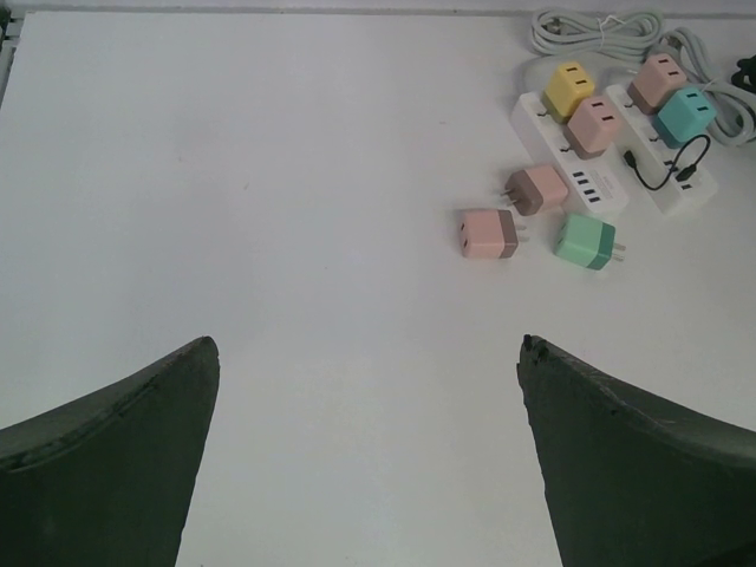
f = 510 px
* **the plug at (588, 247) depth (from camera):** 46.0 cm
* **required jaw opening for the plug at (588, 247):** 5.4 cm
* **the teal adapter at (685, 115) camera depth:** 49.3 cm
* **the white power strip at (598, 197) z distance from camera:** 48.2 cm
